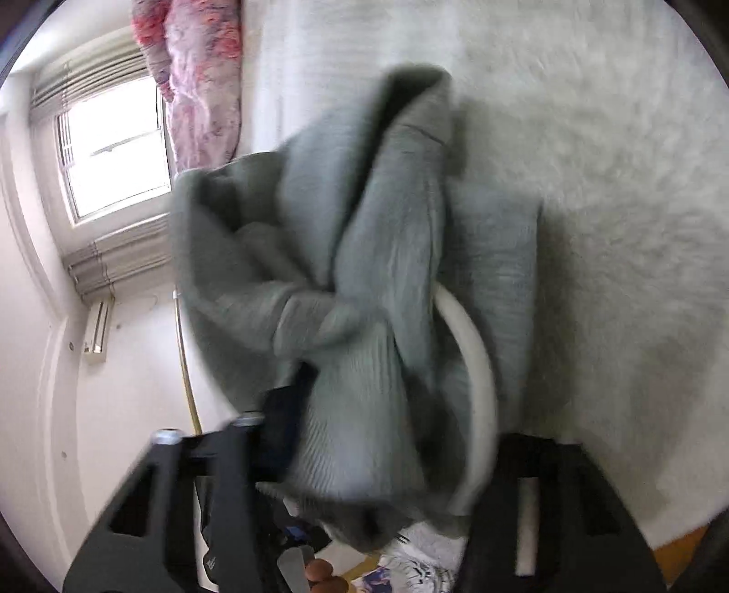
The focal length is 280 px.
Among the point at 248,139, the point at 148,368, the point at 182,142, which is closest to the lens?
the point at 248,139

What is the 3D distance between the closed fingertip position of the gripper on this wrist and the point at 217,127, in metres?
0.58

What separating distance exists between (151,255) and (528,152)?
11.614 ft

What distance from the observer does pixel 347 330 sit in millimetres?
92

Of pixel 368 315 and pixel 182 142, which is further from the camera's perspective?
pixel 182 142

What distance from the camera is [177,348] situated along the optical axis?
2221mm

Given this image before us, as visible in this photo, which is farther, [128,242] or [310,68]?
[128,242]

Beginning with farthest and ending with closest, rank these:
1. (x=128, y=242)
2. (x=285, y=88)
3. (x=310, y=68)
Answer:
(x=128, y=242) > (x=285, y=88) > (x=310, y=68)

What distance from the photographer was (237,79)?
0.37m

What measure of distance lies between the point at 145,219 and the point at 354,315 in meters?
3.44

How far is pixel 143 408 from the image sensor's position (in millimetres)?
1677

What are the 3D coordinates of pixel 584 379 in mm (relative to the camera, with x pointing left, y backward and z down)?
(-71, -67, 27)

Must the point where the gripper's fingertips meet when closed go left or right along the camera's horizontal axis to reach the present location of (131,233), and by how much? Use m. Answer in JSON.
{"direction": "left", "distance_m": 2.568}

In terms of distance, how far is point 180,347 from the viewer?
6.309ft

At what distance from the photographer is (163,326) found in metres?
2.37

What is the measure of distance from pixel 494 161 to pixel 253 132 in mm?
396

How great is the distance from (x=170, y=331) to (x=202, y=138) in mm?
2575

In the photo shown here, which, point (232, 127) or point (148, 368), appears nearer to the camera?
point (232, 127)

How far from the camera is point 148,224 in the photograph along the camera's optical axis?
2.30 metres

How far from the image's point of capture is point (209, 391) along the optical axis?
1905 millimetres

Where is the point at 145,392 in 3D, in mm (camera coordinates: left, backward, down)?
(1947, -1801, 843)

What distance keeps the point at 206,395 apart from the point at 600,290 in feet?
7.82

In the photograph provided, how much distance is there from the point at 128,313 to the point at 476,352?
3624 millimetres

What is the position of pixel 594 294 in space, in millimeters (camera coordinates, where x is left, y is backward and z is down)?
(-64, -59, -1)

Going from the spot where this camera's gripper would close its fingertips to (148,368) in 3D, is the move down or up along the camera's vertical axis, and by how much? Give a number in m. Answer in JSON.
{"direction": "down", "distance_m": 0.637}

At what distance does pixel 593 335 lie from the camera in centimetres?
6.2

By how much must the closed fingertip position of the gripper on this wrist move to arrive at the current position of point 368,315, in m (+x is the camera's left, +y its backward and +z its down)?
(0.000, 0.038, -0.030)
